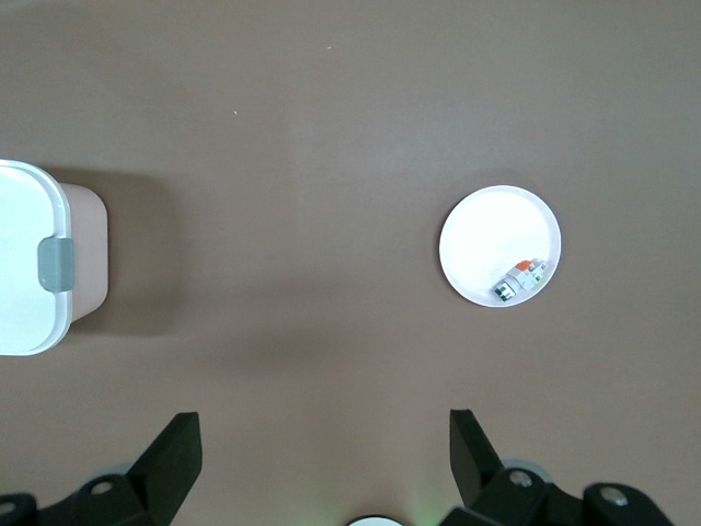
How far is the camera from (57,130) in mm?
634

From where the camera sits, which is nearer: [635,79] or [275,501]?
[635,79]

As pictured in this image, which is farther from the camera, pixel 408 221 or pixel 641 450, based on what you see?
pixel 641 450

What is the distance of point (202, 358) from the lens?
682 millimetres

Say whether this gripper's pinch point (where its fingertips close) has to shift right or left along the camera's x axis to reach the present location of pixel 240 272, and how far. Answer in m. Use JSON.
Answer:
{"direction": "left", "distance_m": 0.165}

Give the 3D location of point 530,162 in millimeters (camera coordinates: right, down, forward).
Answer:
(268, -154, 638)

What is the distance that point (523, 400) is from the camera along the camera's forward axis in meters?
0.690

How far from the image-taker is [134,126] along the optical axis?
0.634 metres

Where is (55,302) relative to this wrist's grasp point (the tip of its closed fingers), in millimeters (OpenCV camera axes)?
(-353, -13, 349)

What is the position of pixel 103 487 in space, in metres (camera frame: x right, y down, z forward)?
(-0.061, 0.055, 0.103)

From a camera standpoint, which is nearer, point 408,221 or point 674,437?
point 408,221

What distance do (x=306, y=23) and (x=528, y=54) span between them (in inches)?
12.94

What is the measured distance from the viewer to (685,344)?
67.6 centimetres

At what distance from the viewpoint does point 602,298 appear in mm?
666

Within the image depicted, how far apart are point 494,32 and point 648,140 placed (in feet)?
0.934

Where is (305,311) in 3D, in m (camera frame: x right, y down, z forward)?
(-0.076, 0.074, 0.671)

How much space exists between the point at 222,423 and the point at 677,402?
0.748 metres

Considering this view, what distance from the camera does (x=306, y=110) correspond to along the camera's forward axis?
24.80 inches

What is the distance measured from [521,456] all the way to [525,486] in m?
0.702

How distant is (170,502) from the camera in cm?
12.5

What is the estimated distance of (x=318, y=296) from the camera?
66.8 centimetres

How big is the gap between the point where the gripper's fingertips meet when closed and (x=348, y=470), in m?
0.615

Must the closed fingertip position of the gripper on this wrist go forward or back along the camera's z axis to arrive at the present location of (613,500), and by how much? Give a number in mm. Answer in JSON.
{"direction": "back", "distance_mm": 71}

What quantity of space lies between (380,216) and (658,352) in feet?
1.643

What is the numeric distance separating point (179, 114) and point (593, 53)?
0.619m
